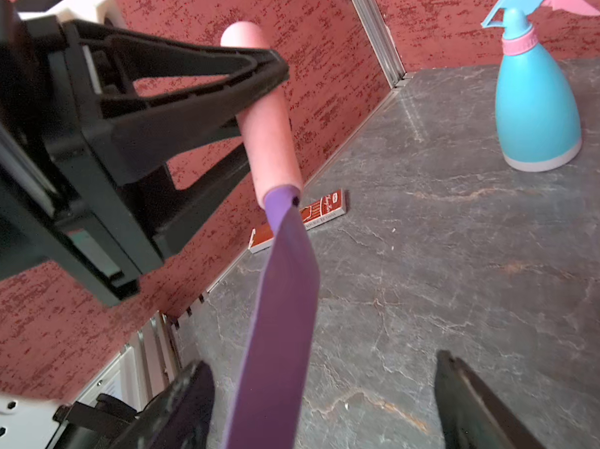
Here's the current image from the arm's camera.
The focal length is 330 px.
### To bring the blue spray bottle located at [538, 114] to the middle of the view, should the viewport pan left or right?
Right.

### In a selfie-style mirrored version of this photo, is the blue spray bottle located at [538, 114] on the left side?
Yes.

